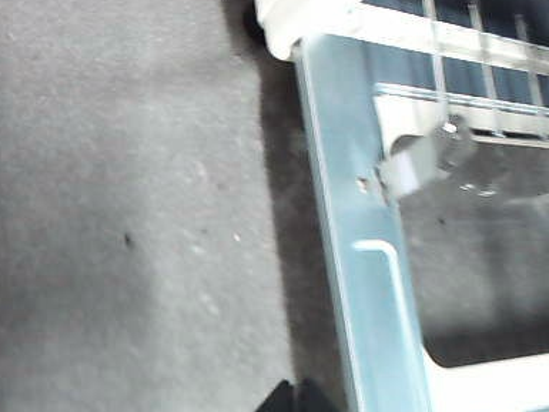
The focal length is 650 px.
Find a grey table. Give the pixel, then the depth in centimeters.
(43, 257), 21.0 cm
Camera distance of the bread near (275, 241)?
I can't spot any bread.
